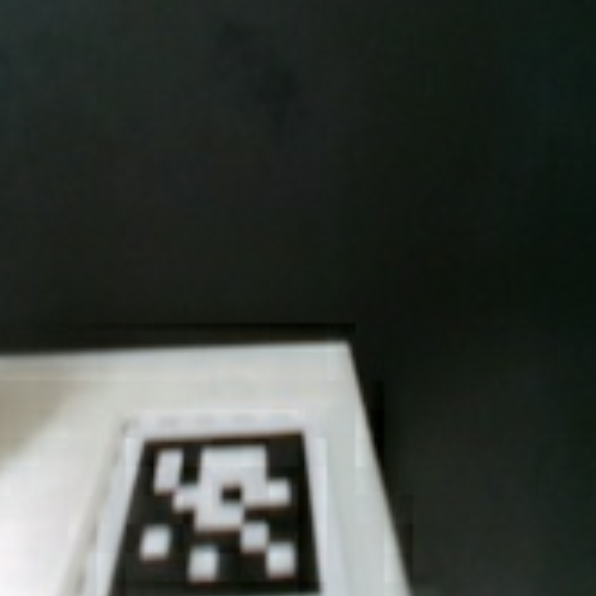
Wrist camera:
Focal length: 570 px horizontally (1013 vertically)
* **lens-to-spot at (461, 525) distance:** 9.9 centimeters.
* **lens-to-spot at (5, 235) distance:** 8.9 centimeters.
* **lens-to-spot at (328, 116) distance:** 8.9 centimeters.
